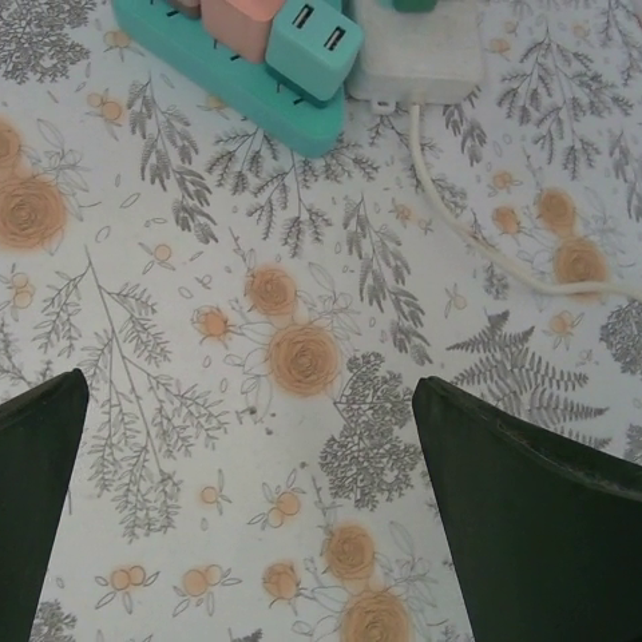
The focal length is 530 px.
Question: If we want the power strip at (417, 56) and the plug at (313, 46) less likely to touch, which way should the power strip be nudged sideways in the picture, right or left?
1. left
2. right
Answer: 2. right

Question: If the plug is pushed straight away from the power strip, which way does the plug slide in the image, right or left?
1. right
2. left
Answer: 2. left

